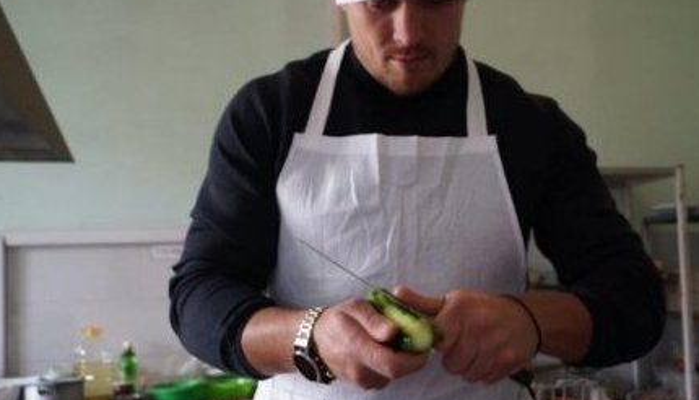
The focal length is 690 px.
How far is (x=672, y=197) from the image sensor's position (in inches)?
112

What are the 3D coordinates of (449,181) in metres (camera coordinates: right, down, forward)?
(0.14, -0.03, 0.94)

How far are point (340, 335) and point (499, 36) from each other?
2452 mm

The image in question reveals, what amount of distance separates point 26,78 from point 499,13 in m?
1.98

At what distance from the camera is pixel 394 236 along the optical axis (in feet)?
3.03

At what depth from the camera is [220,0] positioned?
2811mm

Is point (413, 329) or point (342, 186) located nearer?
point (413, 329)

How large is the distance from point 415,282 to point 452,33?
0.34 m

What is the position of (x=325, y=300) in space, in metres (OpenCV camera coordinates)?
(-0.03, 0.13, 0.93)

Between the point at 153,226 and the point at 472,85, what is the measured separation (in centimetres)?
196

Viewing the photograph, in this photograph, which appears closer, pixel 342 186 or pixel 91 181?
pixel 342 186

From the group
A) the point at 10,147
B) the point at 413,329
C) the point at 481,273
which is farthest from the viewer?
the point at 10,147

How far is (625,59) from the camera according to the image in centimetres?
292

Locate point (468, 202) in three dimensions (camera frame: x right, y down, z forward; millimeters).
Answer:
(164, 3, 933)

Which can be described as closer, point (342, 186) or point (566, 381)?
point (342, 186)

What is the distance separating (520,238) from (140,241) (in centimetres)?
200

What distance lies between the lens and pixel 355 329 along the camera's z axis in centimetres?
68

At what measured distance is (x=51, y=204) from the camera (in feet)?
8.80

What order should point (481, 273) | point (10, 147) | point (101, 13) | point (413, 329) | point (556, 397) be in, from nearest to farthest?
point (413, 329) → point (481, 273) → point (10, 147) → point (556, 397) → point (101, 13)

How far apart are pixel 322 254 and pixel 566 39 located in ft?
7.66

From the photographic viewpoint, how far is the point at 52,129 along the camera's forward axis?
163cm

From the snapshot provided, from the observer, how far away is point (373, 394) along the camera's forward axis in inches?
35.0

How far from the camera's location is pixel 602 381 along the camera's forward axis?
258cm
